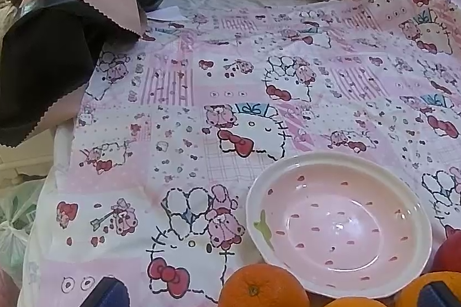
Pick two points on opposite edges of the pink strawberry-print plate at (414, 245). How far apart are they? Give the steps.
True size ≈ 20.0 cm
Edge pixels: (246, 199), (431, 251)
Apparent size = √((431 - 246)² + (251 - 199)²) = 192 px
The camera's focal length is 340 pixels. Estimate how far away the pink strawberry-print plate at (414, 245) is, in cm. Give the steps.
Distance = focal length × true size / apparent size = 340 × 20.0 / 192 = 35.4 cm
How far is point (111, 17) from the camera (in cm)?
43.0
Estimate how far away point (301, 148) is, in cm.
44.6
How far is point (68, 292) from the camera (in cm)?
26.7
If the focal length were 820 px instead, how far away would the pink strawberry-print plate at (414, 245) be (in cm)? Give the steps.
Distance = focal length × true size / apparent size = 820 × 20.0 / 192 = 85.4 cm
